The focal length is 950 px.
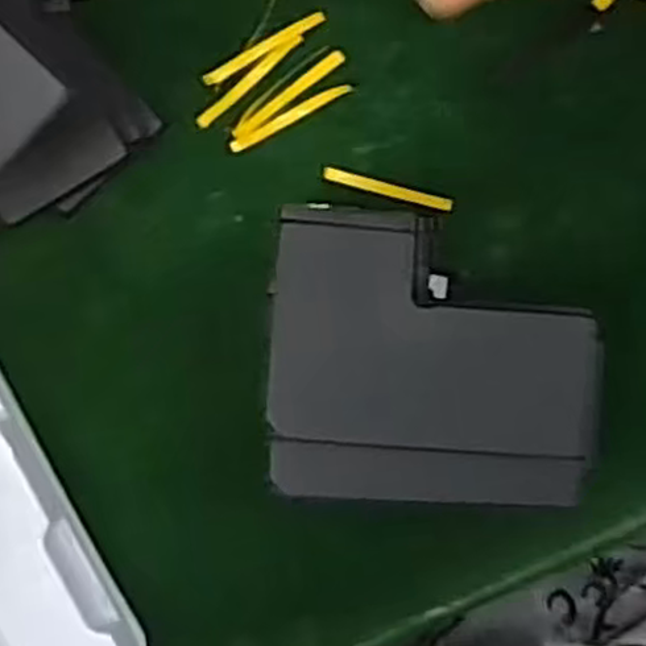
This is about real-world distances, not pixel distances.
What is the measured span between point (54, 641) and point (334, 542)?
0.086 m

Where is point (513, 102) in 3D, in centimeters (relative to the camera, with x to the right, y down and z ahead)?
(5.8, -6.7, 28.4)

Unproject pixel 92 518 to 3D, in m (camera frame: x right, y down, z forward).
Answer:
(-0.071, 0.061, 0.302)

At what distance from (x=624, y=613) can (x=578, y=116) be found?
0.510ft

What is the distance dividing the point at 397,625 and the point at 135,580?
84 mm

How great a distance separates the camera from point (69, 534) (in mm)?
292

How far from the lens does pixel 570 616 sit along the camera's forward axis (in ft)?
1.004

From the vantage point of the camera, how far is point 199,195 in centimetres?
28.9

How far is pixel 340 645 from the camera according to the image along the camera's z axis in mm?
300

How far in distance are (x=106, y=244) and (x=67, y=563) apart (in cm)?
9.5

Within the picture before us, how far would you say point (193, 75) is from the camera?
0.284 meters

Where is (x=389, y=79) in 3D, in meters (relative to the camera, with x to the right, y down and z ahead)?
(0.020, -0.073, 0.283)

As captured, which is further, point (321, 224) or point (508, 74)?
point (508, 74)

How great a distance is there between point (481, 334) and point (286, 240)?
0.059 meters

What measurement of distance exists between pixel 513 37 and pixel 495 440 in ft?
0.398

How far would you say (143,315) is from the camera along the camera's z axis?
0.293 metres

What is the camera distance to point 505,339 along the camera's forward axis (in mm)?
258

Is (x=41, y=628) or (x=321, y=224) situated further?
(x=41, y=628)

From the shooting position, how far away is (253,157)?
0.946 feet

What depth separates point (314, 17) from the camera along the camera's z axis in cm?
28.3
